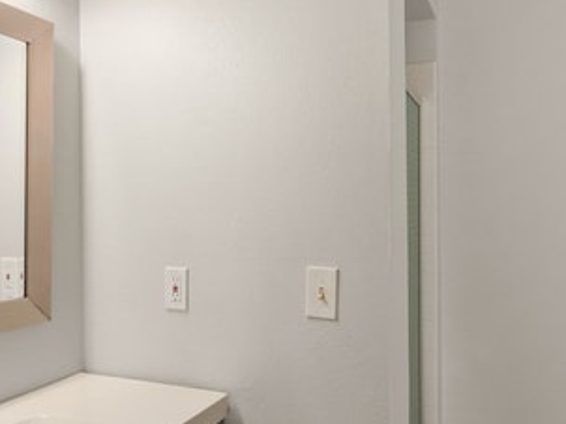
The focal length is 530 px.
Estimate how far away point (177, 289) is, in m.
1.419
